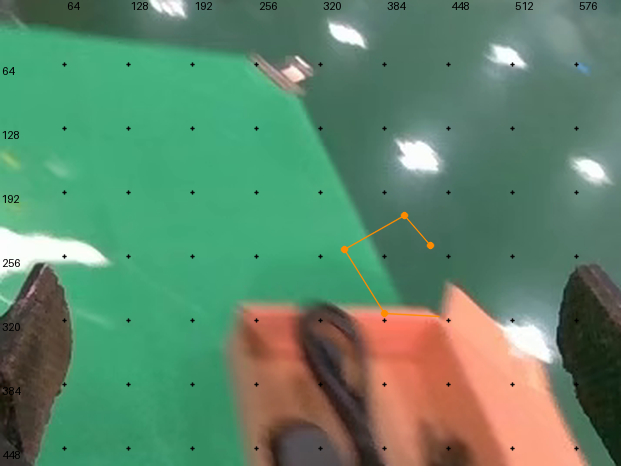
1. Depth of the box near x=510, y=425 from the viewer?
~0.602 m
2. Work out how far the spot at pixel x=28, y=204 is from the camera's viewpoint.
~0.635 m
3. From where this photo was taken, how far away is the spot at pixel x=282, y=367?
~0.604 m
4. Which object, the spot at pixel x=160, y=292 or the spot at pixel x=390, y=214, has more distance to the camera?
the spot at pixel x=390, y=214
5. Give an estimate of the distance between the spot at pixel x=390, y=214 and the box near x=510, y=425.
~1.257 m
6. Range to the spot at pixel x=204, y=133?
~0.796 m
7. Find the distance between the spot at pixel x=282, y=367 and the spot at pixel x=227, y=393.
~0.055 m
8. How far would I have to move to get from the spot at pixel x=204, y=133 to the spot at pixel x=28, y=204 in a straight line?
~0.222 m
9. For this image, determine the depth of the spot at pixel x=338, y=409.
~0.562 m
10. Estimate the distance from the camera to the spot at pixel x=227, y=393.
~0.569 m
